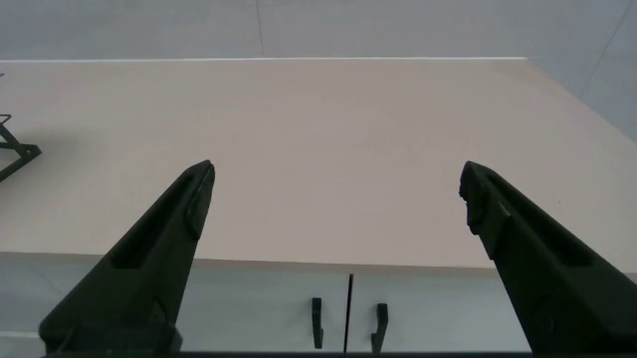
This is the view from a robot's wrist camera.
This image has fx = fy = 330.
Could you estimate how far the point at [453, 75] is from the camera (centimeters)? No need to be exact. 66 centimeters.
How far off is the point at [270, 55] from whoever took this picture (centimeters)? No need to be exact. 84 centimeters.
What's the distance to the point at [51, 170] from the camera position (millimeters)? 452 millimeters.
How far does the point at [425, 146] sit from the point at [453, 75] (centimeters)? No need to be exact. 27 centimeters.
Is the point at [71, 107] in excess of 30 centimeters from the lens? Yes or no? Yes.
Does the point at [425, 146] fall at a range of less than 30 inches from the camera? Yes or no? Yes.
